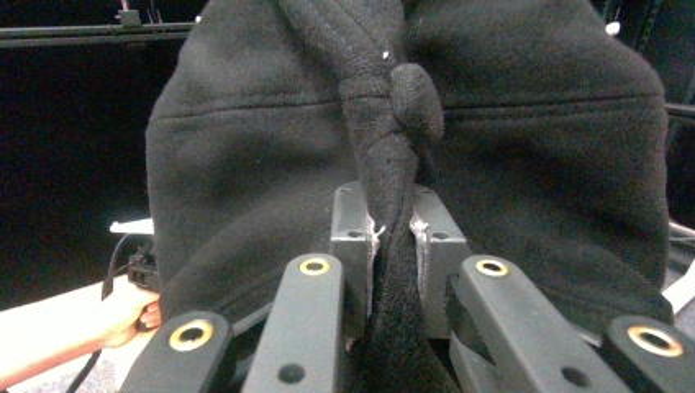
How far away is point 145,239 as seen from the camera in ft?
1.62

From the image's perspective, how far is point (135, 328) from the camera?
1.545 ft

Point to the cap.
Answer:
(394,123)
